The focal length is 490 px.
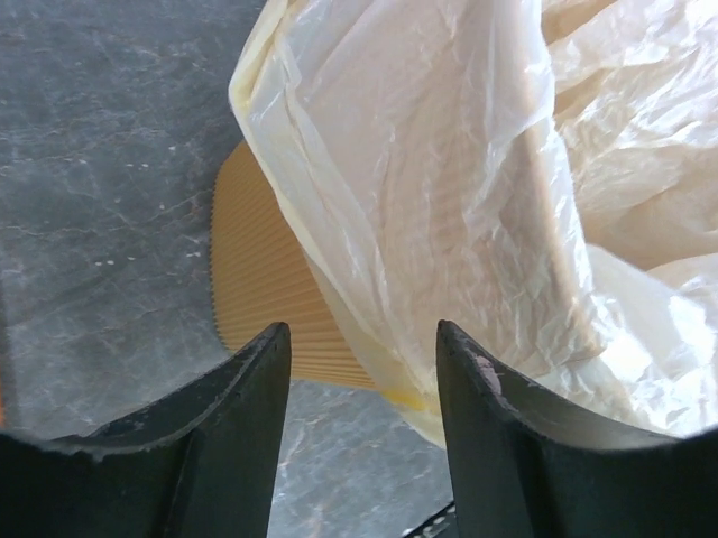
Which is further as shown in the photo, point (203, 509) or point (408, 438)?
point (408, 438)

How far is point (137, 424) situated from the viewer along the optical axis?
75mm

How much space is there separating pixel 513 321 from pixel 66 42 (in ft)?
1.21

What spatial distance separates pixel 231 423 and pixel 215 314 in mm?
295

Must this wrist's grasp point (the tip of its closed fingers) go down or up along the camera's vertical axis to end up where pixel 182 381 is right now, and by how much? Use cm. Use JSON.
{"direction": "down", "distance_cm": 6.2}

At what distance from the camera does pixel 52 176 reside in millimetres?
322

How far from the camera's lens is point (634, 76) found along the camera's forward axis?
0.26 m

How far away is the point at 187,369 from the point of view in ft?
1.16

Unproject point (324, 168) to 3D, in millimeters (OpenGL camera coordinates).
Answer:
(-11, 32, -155)

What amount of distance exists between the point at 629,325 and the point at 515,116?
0.06 m

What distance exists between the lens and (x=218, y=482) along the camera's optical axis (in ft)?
0.25

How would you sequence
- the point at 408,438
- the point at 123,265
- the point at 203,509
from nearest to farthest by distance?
the point at 203,509 → the point at 123,265 → the point at 408,438

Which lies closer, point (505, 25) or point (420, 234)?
point (505, 25)

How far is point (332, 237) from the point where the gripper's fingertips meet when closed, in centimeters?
3.2

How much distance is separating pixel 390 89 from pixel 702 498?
13.3 centimetres

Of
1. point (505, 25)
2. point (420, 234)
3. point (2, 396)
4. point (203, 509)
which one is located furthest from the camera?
point (2, 396)

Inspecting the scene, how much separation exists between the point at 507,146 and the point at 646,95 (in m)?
0.20

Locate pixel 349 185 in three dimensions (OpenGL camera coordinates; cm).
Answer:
(-0.3, 2.6, -15.4)

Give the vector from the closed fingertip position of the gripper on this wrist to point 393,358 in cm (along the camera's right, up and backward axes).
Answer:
(1.0, -1.0, -1.0)

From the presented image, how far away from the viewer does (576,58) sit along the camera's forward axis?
259mm

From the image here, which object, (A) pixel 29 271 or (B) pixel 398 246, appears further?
(A) pixel 29 271

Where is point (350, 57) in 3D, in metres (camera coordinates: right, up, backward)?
(-0.003, 0.066, -0.151)

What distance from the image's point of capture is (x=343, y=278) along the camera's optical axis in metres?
0.16

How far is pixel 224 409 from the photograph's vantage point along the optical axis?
8.2 cm

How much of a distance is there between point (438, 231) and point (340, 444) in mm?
321

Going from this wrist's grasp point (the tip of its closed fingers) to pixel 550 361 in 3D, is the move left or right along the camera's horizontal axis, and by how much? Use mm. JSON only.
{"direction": "right", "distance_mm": 49}

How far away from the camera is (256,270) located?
300 millimetres
